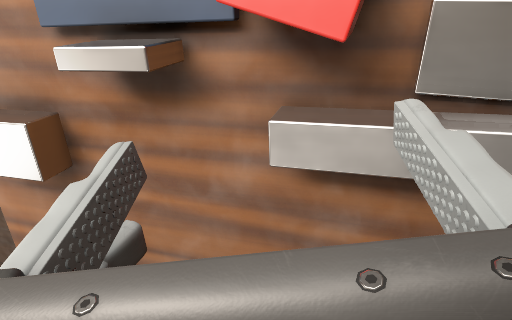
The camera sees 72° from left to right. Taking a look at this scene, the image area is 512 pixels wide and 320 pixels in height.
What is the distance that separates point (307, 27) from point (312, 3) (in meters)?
0.012

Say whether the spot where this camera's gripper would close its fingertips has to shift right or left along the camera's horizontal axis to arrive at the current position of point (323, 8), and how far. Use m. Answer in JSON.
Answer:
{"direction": "right", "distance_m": 0.034}

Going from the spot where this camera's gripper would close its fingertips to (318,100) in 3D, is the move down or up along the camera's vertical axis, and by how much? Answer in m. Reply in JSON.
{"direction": "up", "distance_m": 0.038}

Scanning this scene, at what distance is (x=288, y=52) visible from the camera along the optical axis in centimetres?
26.4

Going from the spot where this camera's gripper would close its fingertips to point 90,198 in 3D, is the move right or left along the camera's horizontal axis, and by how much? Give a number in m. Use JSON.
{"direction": "left", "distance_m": 0.058}

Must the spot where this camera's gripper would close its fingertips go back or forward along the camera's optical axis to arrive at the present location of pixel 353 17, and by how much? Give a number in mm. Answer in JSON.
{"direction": "forward", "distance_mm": 35}

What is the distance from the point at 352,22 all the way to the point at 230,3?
70mm

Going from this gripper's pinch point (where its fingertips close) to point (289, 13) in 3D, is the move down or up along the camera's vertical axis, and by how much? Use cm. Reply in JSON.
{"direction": "up", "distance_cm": 7.4}

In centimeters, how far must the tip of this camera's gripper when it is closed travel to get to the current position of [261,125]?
14.3

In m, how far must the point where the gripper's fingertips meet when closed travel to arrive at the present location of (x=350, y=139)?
0.100

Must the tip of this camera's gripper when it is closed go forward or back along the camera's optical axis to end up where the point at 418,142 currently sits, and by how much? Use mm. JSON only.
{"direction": "back", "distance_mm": 35}

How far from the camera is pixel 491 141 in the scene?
208 millimetres

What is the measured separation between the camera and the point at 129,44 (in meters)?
0.249

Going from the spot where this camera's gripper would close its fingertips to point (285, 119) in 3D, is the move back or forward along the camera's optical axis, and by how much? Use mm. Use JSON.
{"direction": "forward", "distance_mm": 92}

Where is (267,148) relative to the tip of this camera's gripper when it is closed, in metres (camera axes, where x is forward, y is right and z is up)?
(0.148, 0.008, 0.002)

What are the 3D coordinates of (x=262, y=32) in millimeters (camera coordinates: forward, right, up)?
(263, 5, 95)

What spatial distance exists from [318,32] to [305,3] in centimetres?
1.7

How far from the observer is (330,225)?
312 mm

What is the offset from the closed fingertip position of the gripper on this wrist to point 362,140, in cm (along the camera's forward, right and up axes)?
(7.8, 6.8, 0.5)

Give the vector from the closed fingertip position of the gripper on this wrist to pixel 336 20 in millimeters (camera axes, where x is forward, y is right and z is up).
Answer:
(38, 41, 68)
